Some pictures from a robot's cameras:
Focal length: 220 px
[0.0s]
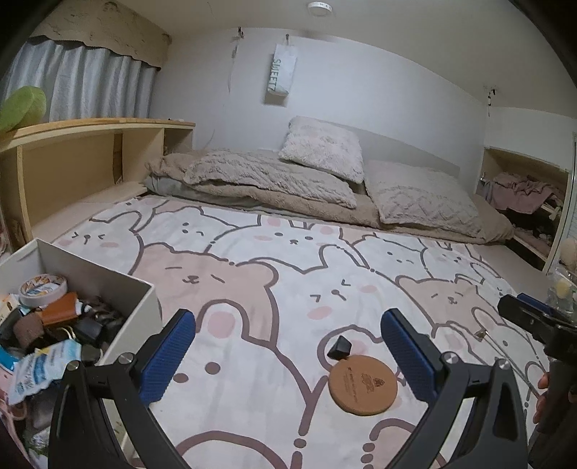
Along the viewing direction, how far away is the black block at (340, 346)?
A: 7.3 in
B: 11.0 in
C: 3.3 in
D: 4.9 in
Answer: B
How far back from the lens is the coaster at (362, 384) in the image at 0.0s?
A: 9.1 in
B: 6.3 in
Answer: A
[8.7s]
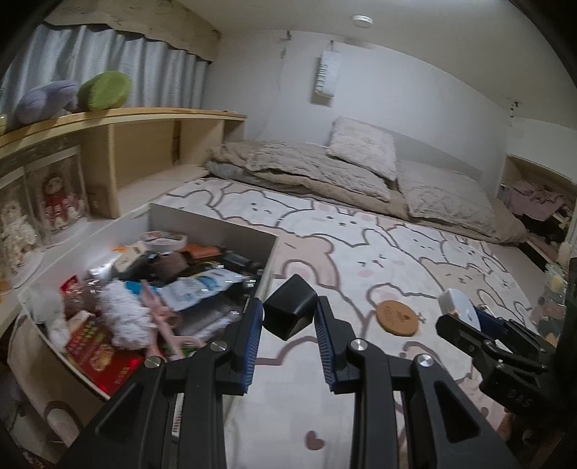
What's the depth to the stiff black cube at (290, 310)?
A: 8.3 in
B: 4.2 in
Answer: B
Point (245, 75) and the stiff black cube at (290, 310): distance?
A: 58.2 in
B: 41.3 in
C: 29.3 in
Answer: A
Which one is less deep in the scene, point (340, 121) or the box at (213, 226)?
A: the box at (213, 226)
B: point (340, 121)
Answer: A
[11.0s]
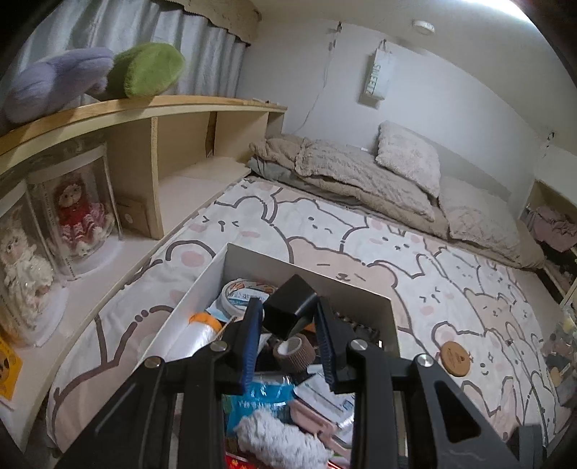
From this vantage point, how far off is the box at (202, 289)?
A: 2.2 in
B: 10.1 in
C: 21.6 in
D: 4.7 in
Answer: B
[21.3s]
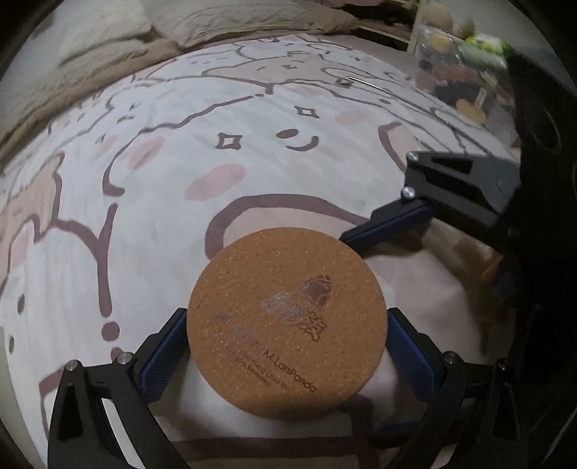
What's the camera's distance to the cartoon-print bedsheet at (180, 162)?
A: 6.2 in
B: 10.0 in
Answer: A
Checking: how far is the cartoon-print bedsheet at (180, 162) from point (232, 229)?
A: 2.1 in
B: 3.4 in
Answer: B
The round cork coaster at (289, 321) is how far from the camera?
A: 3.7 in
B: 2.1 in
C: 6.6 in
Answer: A
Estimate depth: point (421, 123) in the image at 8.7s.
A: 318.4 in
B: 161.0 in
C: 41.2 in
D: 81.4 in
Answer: C
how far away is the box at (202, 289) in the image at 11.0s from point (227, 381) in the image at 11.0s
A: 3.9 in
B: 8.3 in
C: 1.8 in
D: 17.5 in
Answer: B
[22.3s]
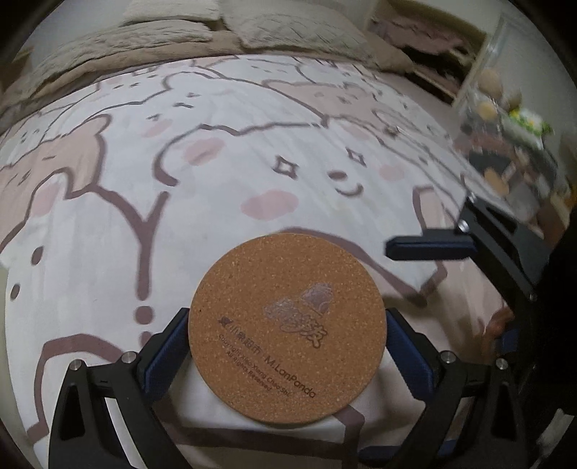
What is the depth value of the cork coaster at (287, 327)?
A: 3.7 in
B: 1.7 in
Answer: A
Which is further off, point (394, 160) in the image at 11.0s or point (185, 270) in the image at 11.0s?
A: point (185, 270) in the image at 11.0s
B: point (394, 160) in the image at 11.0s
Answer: B
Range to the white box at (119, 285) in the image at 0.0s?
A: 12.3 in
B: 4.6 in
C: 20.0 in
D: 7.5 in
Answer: D
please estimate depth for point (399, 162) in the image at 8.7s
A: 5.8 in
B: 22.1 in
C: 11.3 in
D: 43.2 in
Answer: D
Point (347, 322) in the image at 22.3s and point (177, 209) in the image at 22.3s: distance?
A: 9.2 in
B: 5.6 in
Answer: B
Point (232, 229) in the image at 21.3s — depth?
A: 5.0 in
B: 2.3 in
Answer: A
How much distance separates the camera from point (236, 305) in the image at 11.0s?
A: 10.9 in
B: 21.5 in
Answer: A
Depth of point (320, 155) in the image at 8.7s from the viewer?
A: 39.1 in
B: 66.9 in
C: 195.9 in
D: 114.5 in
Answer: A
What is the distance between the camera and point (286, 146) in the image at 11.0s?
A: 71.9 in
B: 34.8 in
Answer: B
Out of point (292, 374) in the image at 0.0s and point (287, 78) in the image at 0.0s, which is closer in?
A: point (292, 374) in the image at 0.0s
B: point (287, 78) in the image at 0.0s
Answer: A
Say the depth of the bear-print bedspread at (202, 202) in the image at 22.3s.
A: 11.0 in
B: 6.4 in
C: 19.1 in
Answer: B
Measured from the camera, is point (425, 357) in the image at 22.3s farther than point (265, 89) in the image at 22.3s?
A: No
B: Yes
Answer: A
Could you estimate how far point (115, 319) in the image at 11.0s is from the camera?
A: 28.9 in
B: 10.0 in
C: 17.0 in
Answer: B
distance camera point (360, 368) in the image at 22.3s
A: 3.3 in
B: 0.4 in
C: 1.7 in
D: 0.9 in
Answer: A
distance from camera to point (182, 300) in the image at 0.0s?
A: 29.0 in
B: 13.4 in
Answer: B
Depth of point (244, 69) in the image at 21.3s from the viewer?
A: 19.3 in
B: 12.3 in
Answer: B
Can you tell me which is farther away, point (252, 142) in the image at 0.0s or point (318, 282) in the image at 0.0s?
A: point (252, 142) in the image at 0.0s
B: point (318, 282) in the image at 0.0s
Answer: A
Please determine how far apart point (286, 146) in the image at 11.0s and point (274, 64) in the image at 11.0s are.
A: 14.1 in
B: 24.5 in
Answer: B
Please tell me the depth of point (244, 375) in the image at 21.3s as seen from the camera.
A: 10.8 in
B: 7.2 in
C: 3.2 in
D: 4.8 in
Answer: C
